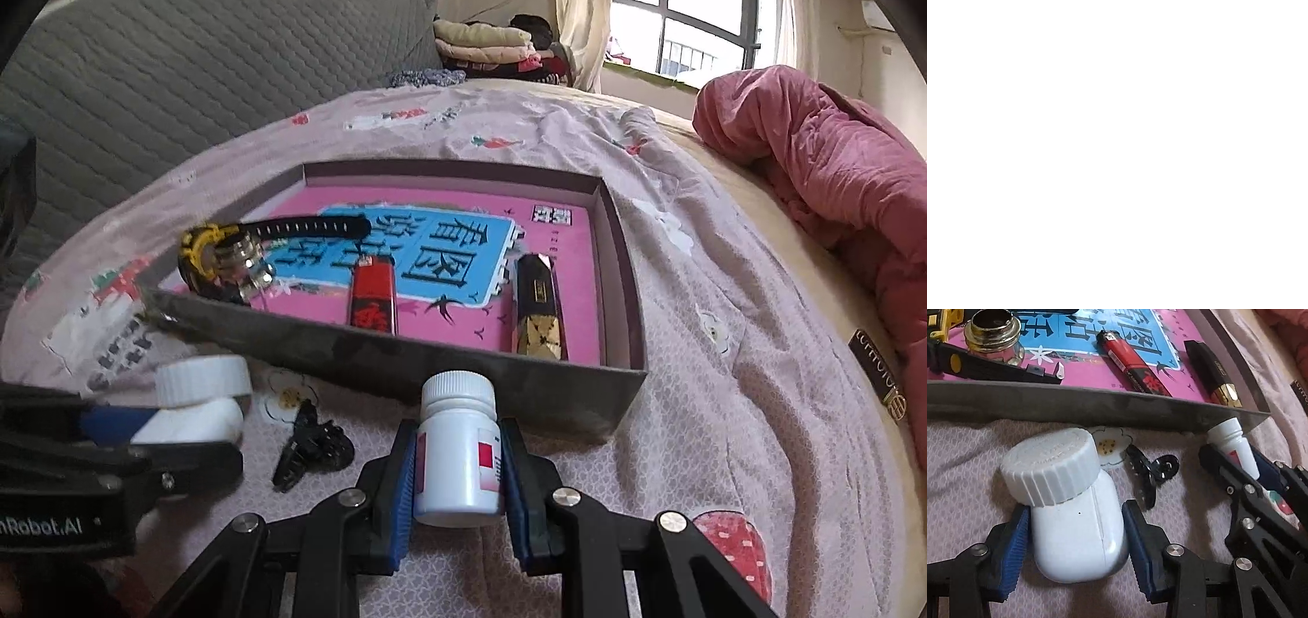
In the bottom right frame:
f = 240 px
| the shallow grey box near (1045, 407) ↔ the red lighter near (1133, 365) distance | 7.5 cm. |
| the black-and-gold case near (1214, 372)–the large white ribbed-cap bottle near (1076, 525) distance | 17.1 cm. |
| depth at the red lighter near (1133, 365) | 15.9 cm. |
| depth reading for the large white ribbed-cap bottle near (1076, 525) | 9.8 cm. |
